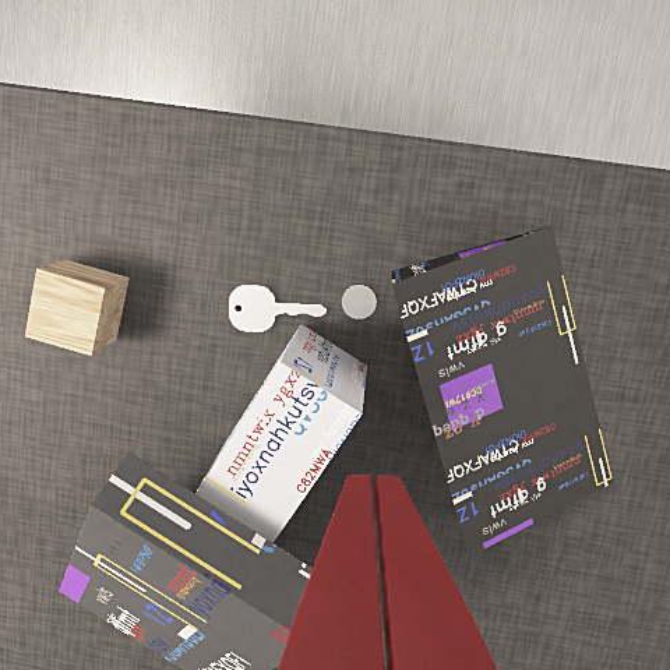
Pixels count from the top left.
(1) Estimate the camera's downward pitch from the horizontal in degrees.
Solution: 77°
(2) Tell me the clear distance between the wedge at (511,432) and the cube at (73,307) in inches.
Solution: 6 inches
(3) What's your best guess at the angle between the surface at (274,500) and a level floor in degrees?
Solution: 0°
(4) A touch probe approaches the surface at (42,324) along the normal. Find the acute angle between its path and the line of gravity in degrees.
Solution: 0°
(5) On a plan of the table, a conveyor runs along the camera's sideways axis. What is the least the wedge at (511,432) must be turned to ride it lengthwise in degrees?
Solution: 74°
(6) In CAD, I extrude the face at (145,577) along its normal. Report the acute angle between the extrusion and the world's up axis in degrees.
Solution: 38°
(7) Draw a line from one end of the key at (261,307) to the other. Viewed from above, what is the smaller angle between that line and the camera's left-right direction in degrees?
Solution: 1°
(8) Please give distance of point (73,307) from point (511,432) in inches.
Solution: 9 inches
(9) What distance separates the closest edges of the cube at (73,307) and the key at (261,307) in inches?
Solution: 2 inches
